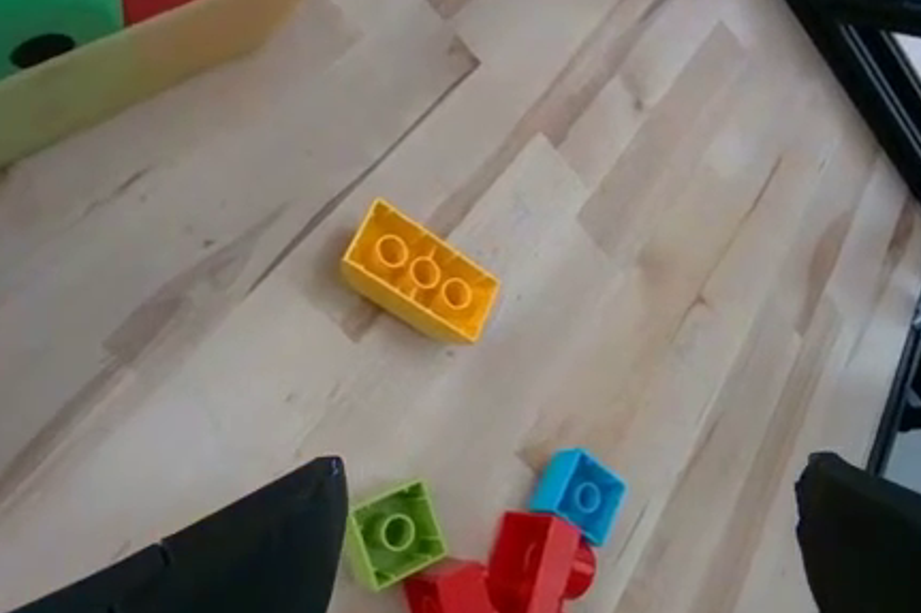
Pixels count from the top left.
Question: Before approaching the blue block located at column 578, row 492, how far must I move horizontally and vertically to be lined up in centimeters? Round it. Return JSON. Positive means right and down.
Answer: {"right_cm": 2, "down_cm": 10}

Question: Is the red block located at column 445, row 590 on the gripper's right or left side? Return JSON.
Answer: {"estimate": "left"}

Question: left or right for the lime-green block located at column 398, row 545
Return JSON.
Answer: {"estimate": "left"}

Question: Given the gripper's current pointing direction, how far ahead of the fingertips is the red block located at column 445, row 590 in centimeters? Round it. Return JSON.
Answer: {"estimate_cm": 11}

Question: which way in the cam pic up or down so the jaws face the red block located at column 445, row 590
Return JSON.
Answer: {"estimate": "down"}

